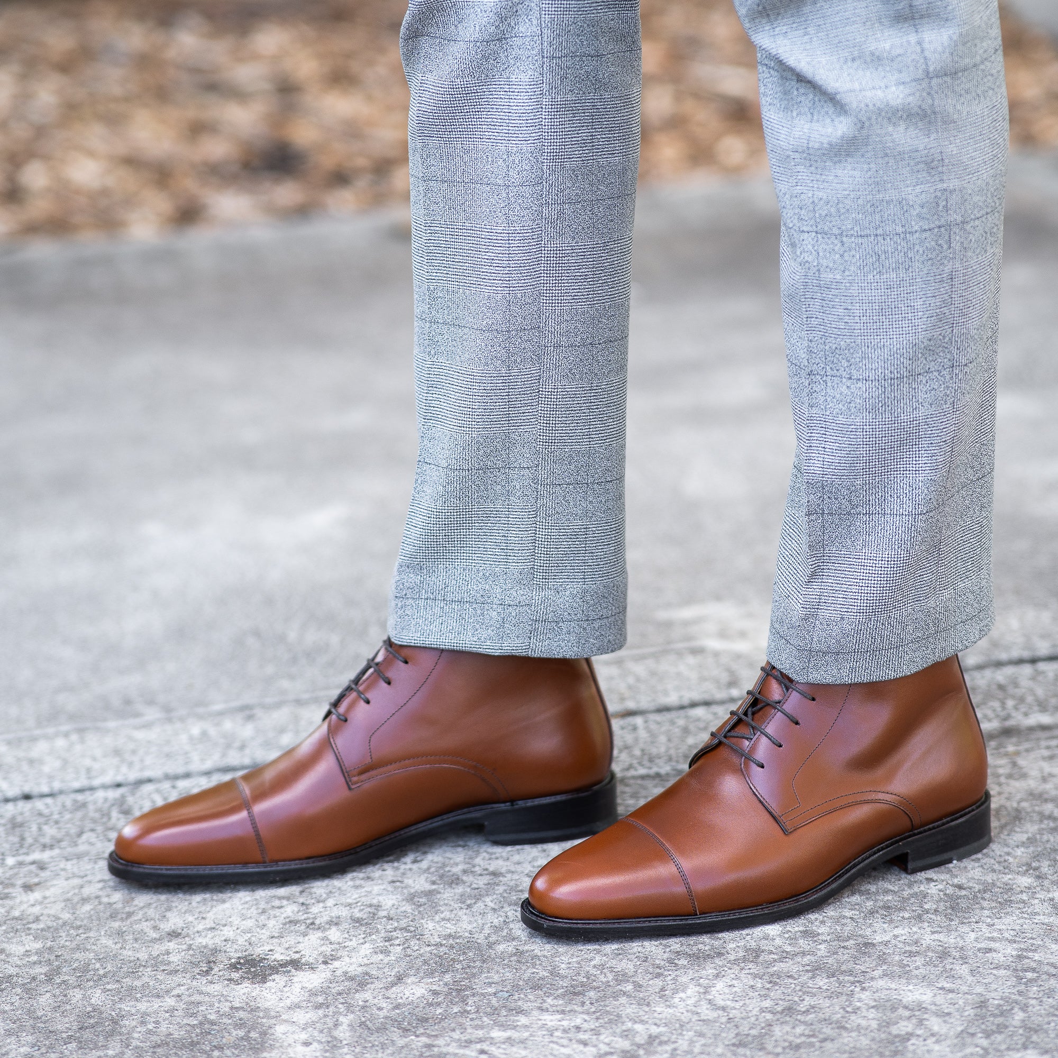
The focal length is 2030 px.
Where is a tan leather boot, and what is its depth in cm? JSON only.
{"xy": [397, 771], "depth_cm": 111.7}
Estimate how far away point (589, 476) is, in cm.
110.4
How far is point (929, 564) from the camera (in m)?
1.03
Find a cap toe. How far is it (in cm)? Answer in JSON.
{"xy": [611, 878], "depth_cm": 103.5}
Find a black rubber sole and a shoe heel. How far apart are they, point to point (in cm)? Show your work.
Black rubber sole: at (492, 819), depth ≈ 114.3 cm
Shoe heel: at (553, 815), depth ≈ 114.2 cm
Offset in the image plane ≈ 3.5 cm
Depth offset = 114.3 - 114.2 = 0.1 cm
Straight-line distance = √(offset in the image plane² + depth offset²) = √(3.5² + 0.1²) = 3.5 cm
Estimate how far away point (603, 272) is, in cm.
108.6
